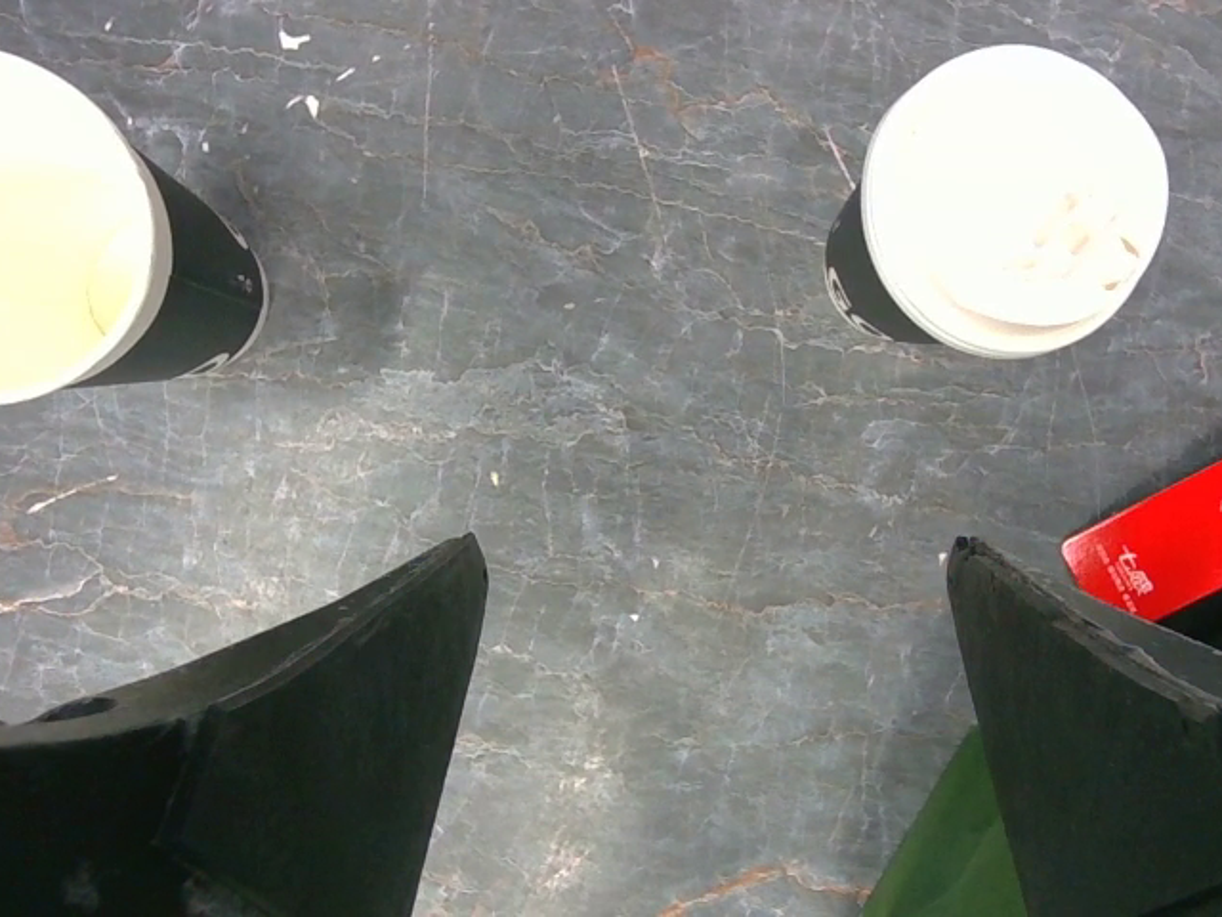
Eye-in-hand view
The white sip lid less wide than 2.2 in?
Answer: no
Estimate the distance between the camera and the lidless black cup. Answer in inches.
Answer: 10.2 in
